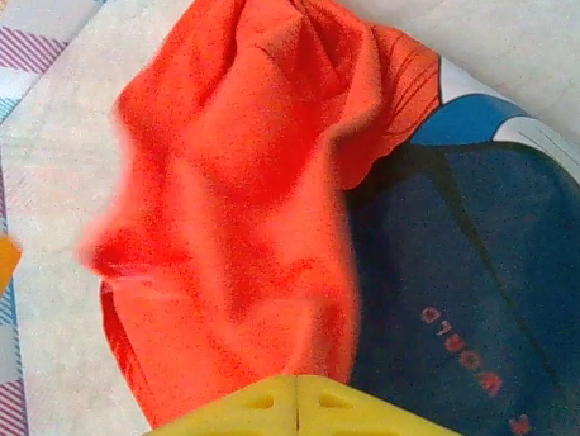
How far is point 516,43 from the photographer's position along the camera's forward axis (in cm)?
22.7

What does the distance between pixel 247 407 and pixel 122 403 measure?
0.484 meters

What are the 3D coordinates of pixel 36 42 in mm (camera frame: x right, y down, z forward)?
(-289, -200, 561)

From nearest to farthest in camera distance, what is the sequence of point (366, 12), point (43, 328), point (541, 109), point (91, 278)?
point (541, 109), point (366, 12), point (91, 278), point (43, 328)

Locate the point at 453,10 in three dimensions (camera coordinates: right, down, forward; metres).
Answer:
(0.082, -0.104, 0.247)

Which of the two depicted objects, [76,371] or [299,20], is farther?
[76,371]

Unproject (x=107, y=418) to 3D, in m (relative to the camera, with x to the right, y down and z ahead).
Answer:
(-0.195, 0.214, 0.528)

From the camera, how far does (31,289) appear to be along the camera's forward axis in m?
0.681

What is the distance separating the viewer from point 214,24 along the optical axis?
26.8 centimetres

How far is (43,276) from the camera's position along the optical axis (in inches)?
25.38

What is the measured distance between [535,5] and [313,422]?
0.726ft

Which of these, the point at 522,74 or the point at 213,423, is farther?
the point at 522,74

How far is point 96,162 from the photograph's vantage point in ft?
1.734

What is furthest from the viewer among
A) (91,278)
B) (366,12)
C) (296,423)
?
(91,278)

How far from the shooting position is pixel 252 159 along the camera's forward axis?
0.202 metres

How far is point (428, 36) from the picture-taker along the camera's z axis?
25.7cm

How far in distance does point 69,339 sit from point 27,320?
5.80 inches

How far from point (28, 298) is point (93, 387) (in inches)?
8.45

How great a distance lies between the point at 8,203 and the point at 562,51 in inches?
29.86

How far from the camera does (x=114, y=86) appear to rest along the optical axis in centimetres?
49.6

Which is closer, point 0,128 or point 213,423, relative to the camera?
point 213,423

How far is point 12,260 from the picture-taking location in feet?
0.864

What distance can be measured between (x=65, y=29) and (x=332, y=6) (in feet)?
1.349
